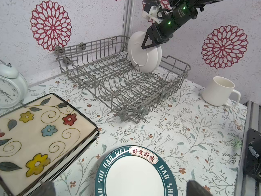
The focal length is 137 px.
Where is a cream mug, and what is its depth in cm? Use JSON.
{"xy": [218, 90], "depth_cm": 55.0}
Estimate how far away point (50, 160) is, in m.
0.30
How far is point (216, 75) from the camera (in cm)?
68.7
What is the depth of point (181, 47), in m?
0.73
